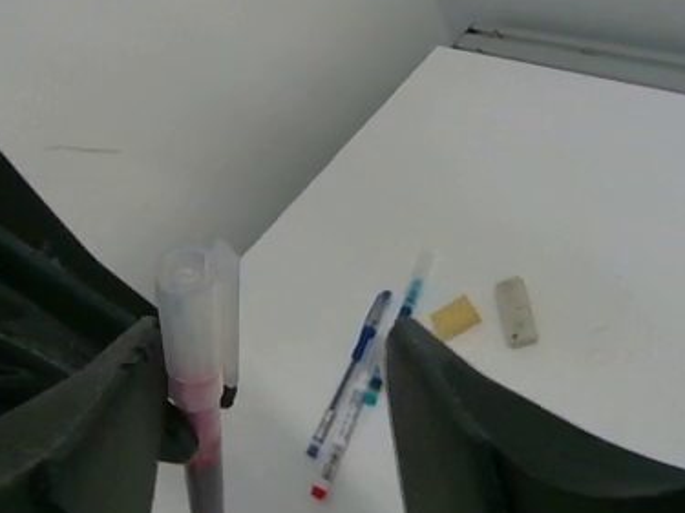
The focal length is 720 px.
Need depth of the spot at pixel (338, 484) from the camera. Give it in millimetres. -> Roughly 525 millimetres.
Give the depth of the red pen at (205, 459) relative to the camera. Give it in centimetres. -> 16.0 centimetres.
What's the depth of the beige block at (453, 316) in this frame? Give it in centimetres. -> Roughly 55.3 centimetres from the viewpoint.
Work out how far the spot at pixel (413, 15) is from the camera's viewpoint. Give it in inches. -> I'd say 34.4 inches.
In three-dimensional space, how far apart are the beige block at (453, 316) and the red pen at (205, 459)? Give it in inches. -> roughly 16.1 inches
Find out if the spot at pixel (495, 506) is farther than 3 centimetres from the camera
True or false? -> true
